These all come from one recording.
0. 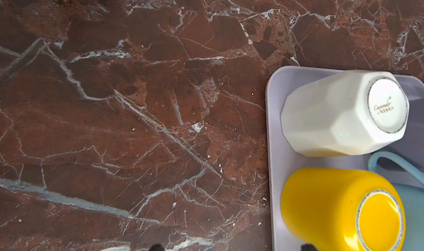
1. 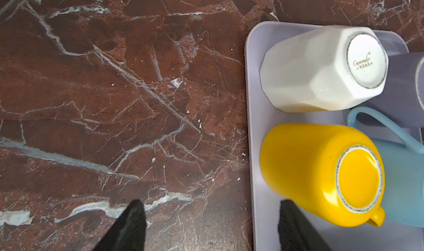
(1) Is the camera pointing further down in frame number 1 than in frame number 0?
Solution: yes
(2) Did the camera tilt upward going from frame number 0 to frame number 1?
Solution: no
